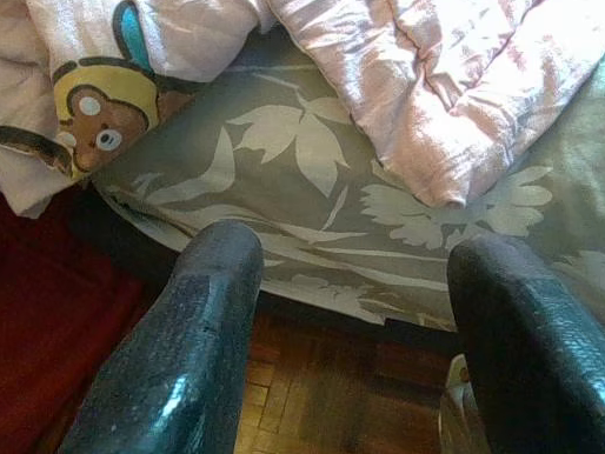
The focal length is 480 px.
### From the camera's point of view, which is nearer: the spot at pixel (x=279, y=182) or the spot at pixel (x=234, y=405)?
The spot at pixel (x=234, y=405).

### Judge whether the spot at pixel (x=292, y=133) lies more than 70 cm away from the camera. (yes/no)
No.

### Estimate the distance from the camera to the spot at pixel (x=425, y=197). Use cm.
25.4 cm.

